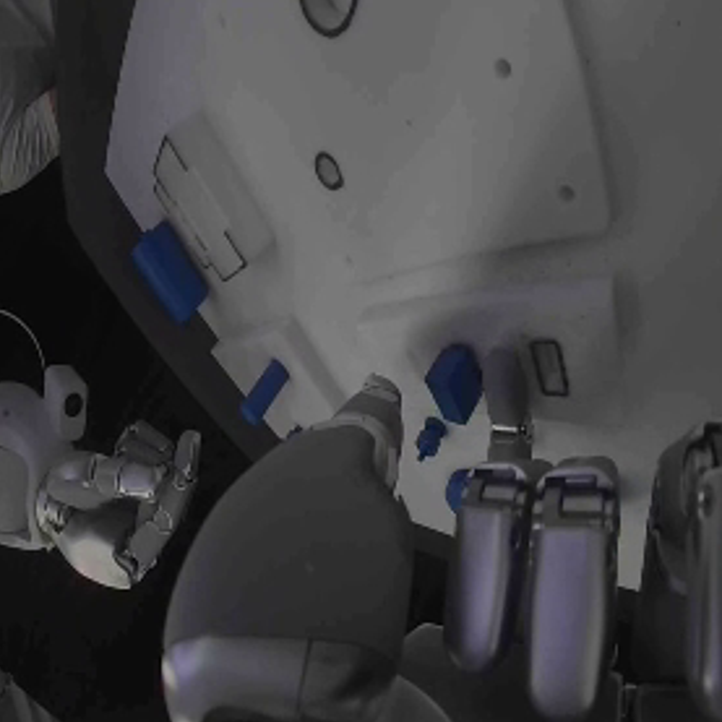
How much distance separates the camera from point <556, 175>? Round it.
8cm

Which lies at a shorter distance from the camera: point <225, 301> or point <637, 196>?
point <637, 196>

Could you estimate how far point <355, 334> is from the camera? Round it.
20cm

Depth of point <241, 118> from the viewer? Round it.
14cm

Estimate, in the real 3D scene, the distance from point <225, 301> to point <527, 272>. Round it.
23cm

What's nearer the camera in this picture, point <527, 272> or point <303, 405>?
point <527, 272>

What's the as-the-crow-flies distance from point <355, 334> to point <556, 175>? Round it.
13cm

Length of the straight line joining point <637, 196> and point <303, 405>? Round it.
24cm

